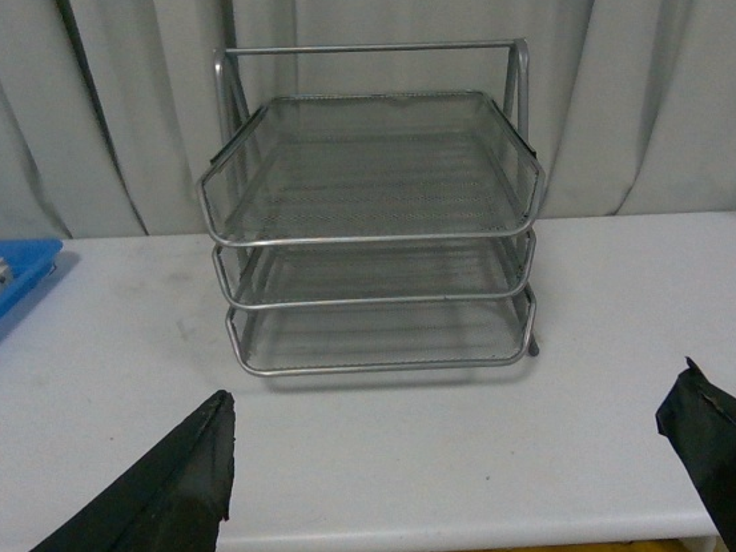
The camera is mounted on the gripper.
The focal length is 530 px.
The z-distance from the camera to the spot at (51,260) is 674 mm.
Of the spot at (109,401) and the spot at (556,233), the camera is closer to the spot at (109,401).
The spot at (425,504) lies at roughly 377 mm from the camera.
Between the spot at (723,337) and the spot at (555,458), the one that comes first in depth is the spot at (555,458).
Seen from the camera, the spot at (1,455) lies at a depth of 442 mm.
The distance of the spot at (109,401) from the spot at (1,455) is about 87 mm.
